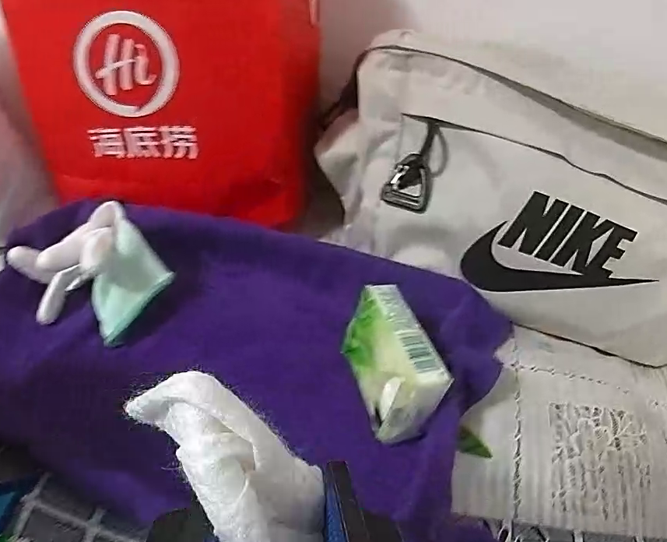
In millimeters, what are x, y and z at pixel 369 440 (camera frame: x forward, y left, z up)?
(254, -21, -93)

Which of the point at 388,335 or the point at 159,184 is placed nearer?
the point at 388,335

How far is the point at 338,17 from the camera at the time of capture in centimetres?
38.3

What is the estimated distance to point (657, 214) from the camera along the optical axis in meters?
0.278

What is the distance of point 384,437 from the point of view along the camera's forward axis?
0.817 ft

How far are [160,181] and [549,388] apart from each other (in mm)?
324

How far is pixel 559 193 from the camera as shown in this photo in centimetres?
28.5

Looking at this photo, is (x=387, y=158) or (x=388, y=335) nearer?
(x=388, y=335)

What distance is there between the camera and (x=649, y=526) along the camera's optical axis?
0.708 feet

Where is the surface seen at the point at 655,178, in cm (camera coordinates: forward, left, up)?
(27.9, -22.7, 7.4)

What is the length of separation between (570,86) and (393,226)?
0.166m

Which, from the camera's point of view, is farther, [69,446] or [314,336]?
[314,336]

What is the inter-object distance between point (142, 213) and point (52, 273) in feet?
0.285

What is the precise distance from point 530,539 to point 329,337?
17.6 cm

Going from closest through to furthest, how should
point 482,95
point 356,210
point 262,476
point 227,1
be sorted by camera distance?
point 262,476 → point 227,1 → point 482,95 → point 356,210

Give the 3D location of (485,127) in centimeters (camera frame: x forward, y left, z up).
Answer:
(29.1, -9.9, 9.5)

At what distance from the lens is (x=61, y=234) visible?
0.348 m

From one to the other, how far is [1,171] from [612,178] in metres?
0.488

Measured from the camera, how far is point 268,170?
13.51 inches

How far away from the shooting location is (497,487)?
24.0 cm

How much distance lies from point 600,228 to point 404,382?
17.4 centimetres

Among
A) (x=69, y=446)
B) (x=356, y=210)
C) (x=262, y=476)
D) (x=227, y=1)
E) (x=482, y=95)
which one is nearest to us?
(x=262, y=476)

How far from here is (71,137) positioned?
347mm
